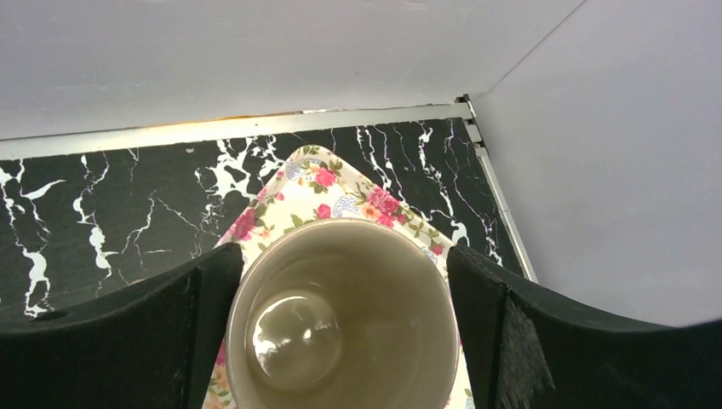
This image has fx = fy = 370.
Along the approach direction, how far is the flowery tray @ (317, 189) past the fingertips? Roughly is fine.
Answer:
The flowery tray: 13 cm.
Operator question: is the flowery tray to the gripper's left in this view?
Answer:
yep
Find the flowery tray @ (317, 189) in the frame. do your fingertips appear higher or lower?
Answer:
The fingertips are lower in the frame.
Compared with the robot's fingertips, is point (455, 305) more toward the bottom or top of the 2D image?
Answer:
Point (455, 305) is closer to the bottom edge than the robot's fingertips.
